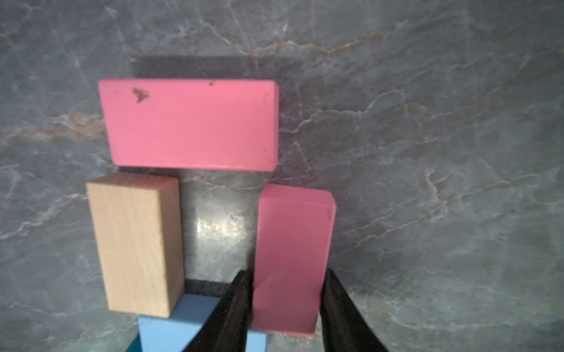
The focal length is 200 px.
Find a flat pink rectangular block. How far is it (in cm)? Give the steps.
Location: (294, 231)
Edge pixels: (255, 256), (326, 265)
Apparent size = sqrt((326 - 255)**2 + (265 - 256)**2) = 72 px
Physical size ~ 2.8 cm
Distance from the camera = focal length * physical size / apparent size = 200 * 2.8 / 72 = 7.8 cm
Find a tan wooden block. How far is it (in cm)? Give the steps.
Location: (134, 244)
Edge pixels: (132, 173), (140, 314)
Apparent size = sqrt((140 - 132)**2 + (314 - 173)**2) = 141 px
Physical size ~ 6.1 cm
Distance from the camera = focal length * physical size / apparent size = 200 * 6.1 / 141 = 8.7 cm
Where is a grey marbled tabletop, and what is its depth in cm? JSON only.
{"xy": [426, 182], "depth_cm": 8.3}
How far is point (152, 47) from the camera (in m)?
0.08
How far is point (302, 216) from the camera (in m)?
0.07
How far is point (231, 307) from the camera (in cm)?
7.2
